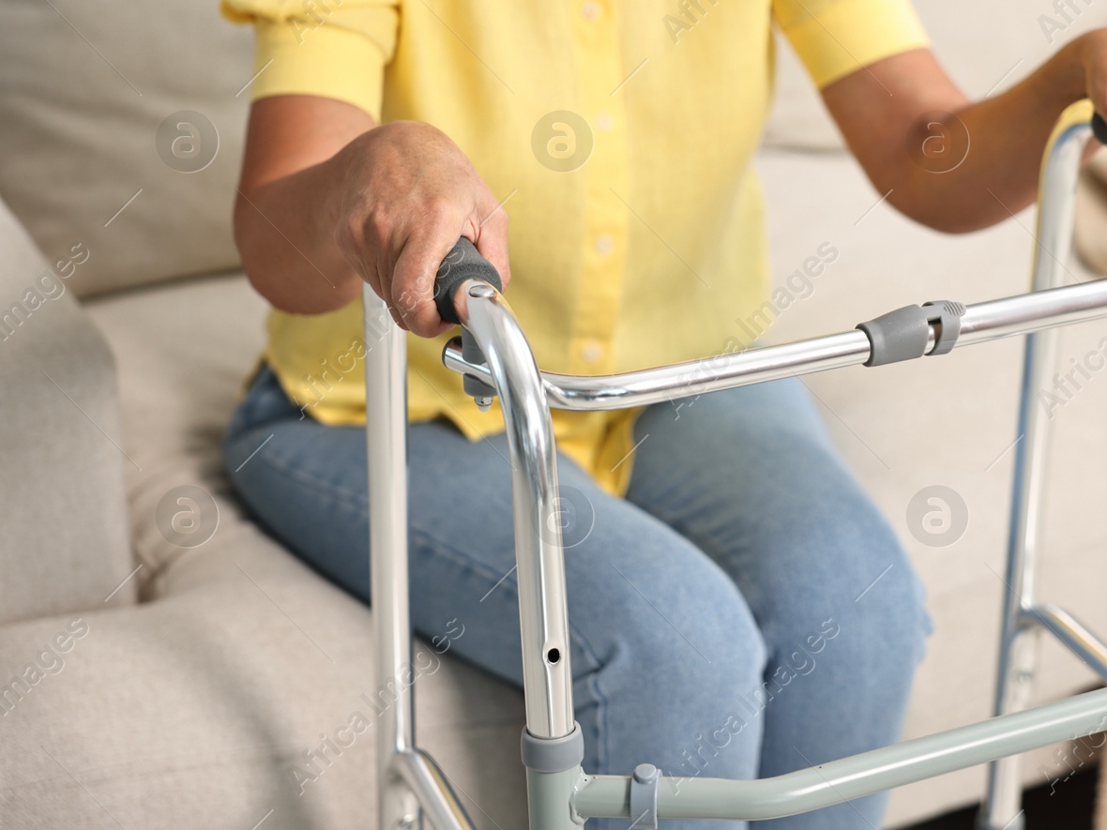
In terms of distance from the camera, does the gray plastic joint at <912, 332> exceed the point at <70, 335>?
no

I need to know: is the point at <181, 414> nearer the camera than the chrome metal tube at <857, 344> is?
no

So how far away from us is the point at <405, 53> in this picture in metres? Round it.
1.3

How far from the camera would you say the point at <431, 478> is in metres? Round it.
1.3

How far is it from the point at <70, 335> over to the chrome metal tube at <857, 344> in metres? Round it.
0.6

